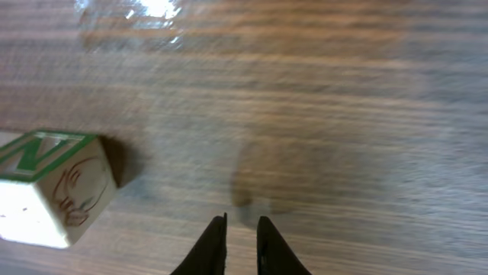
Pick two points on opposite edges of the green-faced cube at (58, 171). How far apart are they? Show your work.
Physical size: about 4.3 cm
Opposite edges: (58, 131), (58, 247)
Size in pixels = 247 - 131 = 116 px
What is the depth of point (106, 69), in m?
0.08
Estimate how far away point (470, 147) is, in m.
0.07
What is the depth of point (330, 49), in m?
0.07
